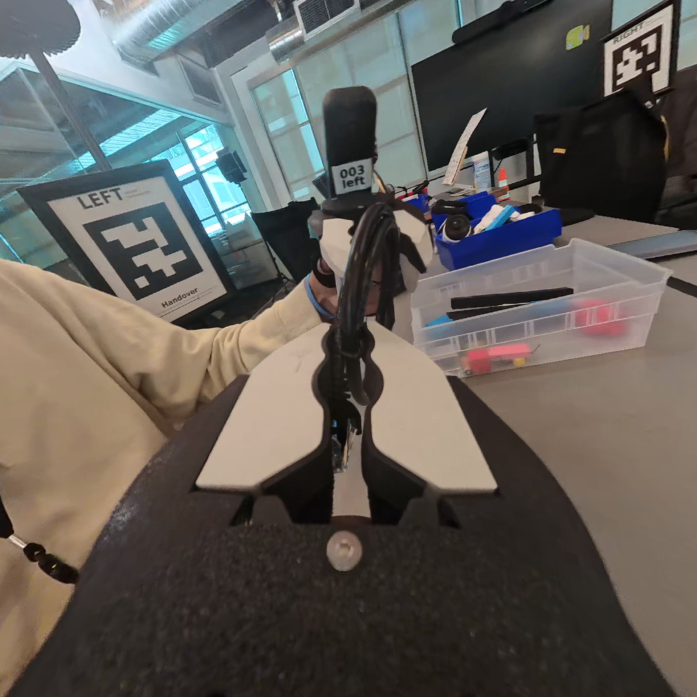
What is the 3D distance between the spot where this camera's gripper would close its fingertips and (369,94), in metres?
0.22

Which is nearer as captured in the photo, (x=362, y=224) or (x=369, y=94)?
(x=362, y=224)

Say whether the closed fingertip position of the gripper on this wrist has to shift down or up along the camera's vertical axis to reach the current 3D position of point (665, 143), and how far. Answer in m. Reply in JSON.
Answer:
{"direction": "up", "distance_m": 0.802}

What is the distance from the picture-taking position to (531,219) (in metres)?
0.77

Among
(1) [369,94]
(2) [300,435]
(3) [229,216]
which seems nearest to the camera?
(2) [300,435]

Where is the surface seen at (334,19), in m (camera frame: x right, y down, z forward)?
(-0.160, -3.674, 3.269)

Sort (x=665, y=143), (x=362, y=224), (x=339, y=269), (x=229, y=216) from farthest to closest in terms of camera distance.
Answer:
(x=229, y=216), (x=665, y=143), (x=339, y=269), (x=362, y=224)

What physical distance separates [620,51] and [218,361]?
2.01 m

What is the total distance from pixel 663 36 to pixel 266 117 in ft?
16.05

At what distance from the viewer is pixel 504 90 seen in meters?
2.90

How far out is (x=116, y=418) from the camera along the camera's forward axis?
37.6 centimetres

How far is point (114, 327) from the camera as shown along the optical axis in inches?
16.07

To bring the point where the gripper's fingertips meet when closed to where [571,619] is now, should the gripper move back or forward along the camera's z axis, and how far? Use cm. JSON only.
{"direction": "back", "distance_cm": 10.1}

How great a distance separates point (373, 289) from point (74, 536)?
0.40 m

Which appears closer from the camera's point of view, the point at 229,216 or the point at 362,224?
the point at 362,224

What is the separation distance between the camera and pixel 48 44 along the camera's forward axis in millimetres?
1188

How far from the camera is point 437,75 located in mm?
2958

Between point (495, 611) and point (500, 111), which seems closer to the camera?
point (495, 611)

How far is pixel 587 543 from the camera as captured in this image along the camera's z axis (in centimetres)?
5.4

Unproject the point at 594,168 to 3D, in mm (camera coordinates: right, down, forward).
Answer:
(1020, -747, 1212)

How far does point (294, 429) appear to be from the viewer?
7.6 cm

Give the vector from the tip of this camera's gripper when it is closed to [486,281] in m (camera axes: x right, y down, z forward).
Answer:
(0.260, -0.116, 0.408)

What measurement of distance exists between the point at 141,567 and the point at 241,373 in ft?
1.45

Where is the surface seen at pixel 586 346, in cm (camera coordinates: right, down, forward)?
(31.6, -0.3, 38.7)

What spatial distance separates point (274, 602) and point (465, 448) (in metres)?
0.05

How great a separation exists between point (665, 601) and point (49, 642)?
312 mm

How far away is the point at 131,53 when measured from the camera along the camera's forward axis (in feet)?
9.05
